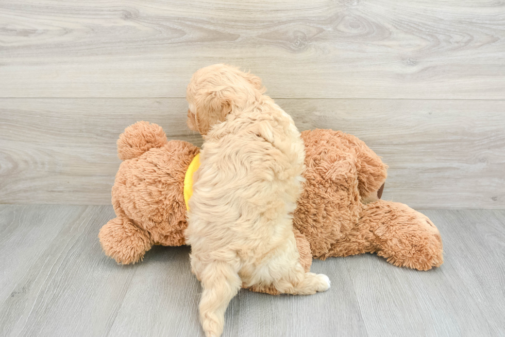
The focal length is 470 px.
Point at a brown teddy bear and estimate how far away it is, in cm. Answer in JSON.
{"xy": [317, 211], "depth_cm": 60.6}
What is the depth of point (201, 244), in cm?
53.3
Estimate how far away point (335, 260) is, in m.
0.648
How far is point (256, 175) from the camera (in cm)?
51.6
